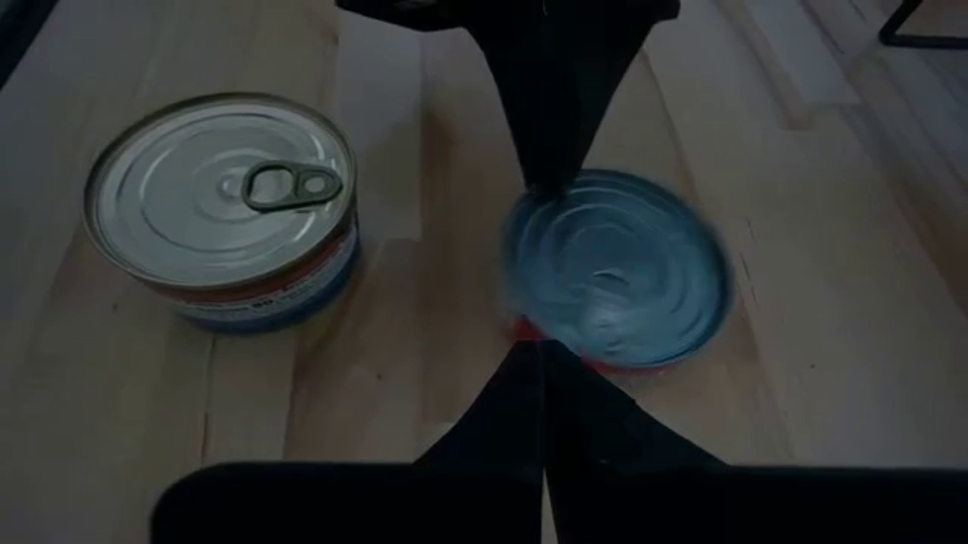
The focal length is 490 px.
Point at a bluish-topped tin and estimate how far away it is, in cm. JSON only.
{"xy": [619, 272], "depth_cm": 17.8}
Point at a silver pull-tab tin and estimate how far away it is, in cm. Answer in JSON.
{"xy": [224, 204], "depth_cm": 16.1}
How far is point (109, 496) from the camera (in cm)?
14.9
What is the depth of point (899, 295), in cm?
22.7
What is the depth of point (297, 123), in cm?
18.3
